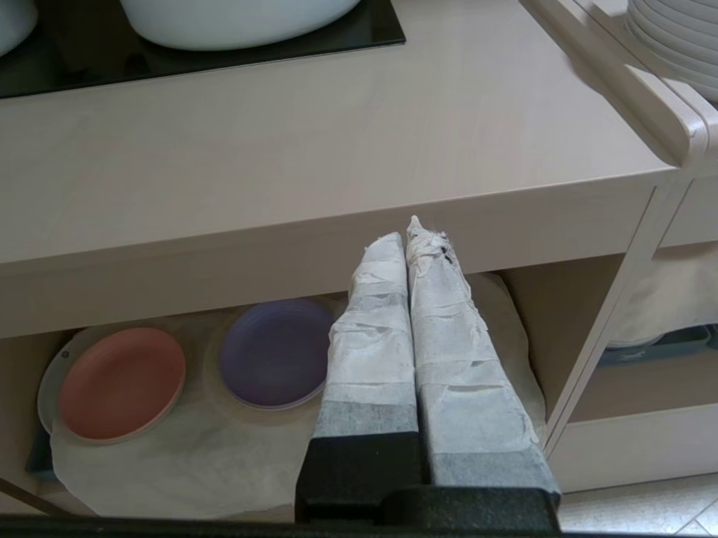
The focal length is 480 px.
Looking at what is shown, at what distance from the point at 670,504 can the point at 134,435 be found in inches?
40.54

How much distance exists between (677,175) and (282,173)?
11.81 inches

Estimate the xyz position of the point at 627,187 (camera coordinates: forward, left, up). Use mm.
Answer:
(354, -200, 61)

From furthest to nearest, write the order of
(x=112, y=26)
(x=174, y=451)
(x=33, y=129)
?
(x=174, y=451), (x=112, y=26), (x=33, y=129)

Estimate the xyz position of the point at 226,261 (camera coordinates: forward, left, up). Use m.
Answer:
(0.367, 0.101, 0.006)

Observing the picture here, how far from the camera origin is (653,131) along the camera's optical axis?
36.8 cm

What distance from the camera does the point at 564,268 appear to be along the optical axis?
1.843 ft

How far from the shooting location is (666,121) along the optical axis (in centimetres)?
35.5

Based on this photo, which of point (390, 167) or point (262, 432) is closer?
point (390, 167)

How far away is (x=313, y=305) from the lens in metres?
0.771

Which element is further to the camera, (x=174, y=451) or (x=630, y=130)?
(x=174, y=451)

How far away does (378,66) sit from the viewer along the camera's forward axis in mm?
490

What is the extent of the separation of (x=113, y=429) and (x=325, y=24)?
62.8cm

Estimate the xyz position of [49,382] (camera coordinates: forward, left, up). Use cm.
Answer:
(75.4, 48.6, -17.9)

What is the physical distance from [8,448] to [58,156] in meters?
0.488

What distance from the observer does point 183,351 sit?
0.763 metres

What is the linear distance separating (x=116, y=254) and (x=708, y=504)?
118.4 centimetres

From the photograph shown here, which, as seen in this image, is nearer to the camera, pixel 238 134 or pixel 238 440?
pixel 238 134

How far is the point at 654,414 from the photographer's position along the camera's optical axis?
715mm

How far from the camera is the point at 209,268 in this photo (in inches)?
14.57

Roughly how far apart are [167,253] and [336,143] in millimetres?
162

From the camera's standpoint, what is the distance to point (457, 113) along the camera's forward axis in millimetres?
417

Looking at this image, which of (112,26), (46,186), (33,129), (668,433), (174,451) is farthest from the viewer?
(668,433)
